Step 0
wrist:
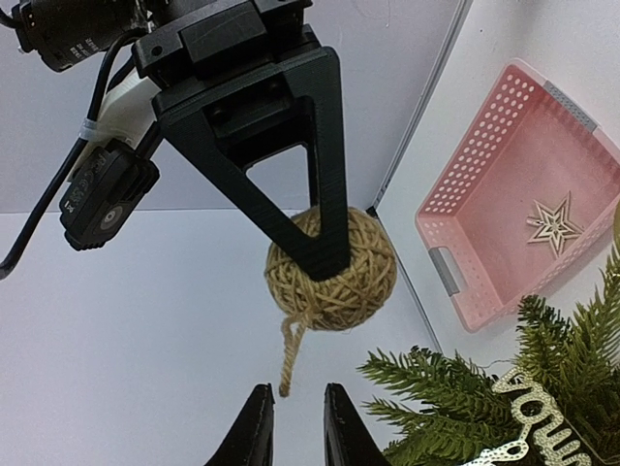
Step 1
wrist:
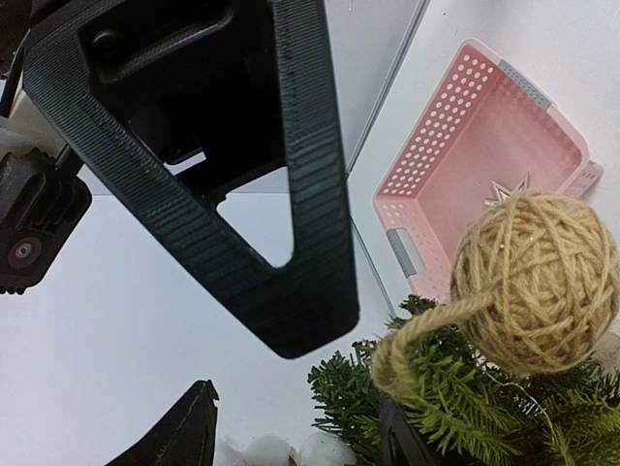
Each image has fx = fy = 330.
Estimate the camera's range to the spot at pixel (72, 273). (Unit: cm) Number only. 49.7
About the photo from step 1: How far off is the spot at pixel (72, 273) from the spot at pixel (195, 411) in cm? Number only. 57.5
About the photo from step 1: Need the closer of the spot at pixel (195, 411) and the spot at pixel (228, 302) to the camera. spot at pixel (228, 302)
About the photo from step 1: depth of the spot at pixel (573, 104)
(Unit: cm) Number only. 26.3
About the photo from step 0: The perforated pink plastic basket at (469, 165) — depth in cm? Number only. 43.1
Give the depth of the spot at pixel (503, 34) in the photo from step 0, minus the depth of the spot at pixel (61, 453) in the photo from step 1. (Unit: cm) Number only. 7.2
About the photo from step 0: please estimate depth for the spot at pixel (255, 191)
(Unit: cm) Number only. 11.5
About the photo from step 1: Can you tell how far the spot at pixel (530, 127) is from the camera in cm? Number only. 32.1
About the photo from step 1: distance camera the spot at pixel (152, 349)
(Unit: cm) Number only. 46.6
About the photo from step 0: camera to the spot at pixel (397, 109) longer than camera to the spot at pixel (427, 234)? Yep.
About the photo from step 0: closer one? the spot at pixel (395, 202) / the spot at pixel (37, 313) spot at pixel (37, 313)
